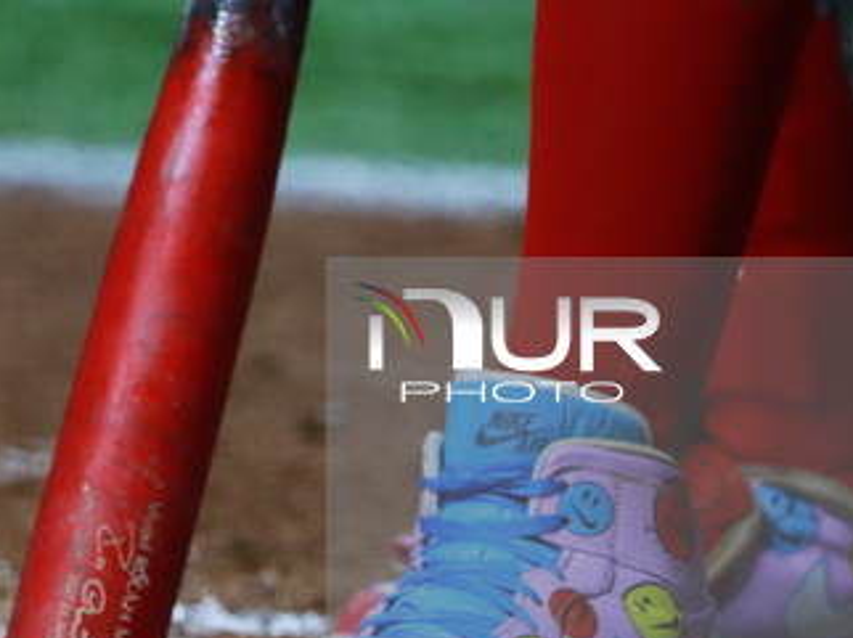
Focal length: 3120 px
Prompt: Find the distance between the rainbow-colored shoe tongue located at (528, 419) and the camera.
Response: 4.8 ft

